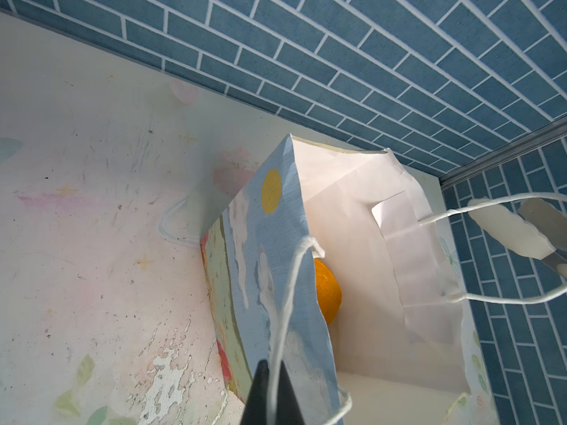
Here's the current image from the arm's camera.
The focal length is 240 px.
Between point (x=180, y=327) and point (x=444, y=267), the one more in the foreground is point (x=444, y=267).
The distance from the camera to point (x=50, y=257) is 0.28m.
A string stretched from point (x=180, y=327) to point (x=444, y=267) would measure 0.32m.
For point (x=282, y=225) versus point (x=234, y=39), the deeper object is point (x=234, y=39).
Going straight from point (x=50, y=257) to point (x=388, y=225) covers 0.40m.
Point (x=392, y=266) is at a depth of 0.24m.
Point (x=388, y=225) lies at roughly 0.24m from the camera.
